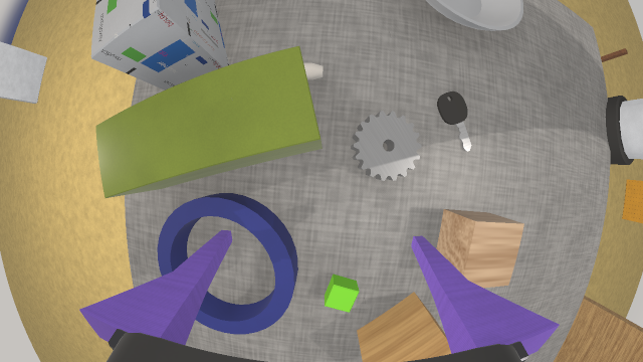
I need to know whether the block @ (480, 245) is less than 20 cm from the hand's fingertips. (yes/no) yes
left shift needed to align gripper with the block @ (403, 334)? (yes/no) no
Estimate the distance from the fingertips to the key @ (455, 115). roughly 13.2 cm
Work out how far the gripper fingertips are from the roll of tape @ (263, 230). roughly 5.5 cm
Q: how far are the fingertips from the cube @ (341, 293)? roughly 7.1 cm
How much more forward travel do the fingers need to be level with the block @ (210, 126)? roughly 1.8 cm
